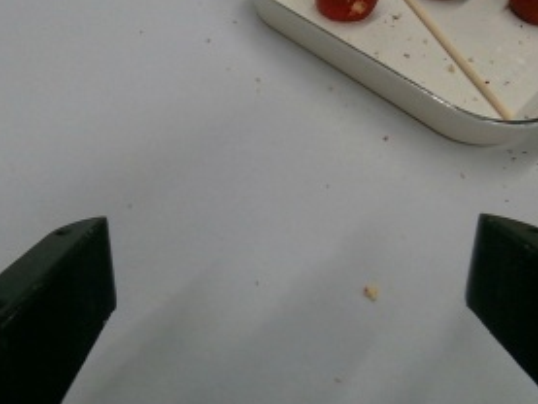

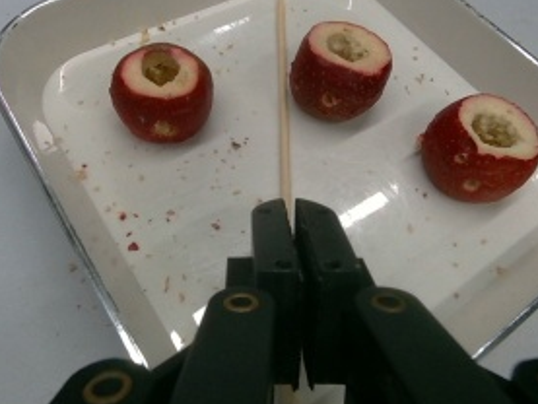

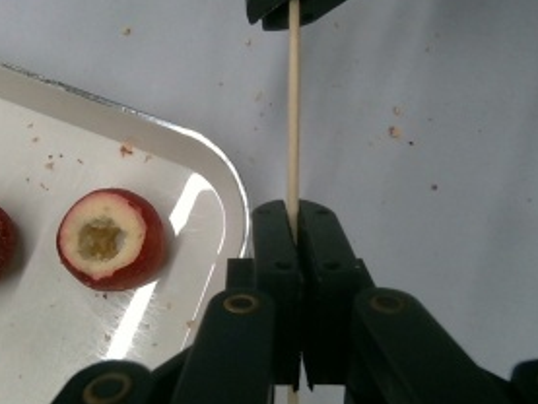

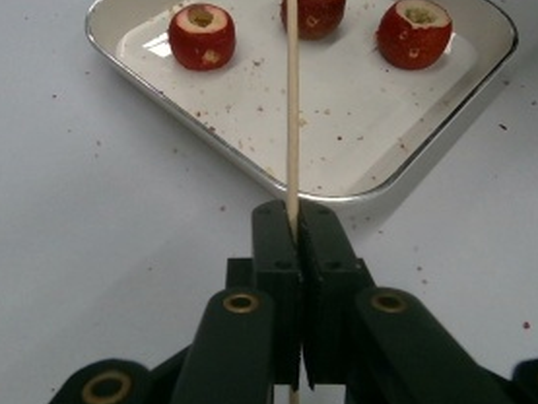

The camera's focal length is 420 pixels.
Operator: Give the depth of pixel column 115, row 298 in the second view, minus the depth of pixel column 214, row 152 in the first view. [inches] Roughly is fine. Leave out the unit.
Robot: -2
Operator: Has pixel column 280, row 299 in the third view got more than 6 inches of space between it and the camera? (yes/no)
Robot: No.
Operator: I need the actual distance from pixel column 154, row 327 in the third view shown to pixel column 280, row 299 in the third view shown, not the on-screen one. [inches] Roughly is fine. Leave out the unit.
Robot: 3
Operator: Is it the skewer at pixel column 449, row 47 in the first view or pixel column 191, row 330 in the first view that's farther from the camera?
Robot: skewer at pixel column 449, row 47 in the first view
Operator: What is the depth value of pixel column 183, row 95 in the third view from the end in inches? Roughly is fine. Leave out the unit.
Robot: 5
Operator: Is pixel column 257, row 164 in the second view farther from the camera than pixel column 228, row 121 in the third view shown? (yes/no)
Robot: No.
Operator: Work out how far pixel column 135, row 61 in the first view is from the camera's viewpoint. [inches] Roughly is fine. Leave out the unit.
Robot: 7
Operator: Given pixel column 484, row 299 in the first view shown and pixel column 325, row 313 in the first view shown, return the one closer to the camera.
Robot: pixel column 484, row 299 in the first view shown
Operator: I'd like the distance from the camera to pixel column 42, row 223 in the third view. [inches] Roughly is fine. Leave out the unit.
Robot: 5
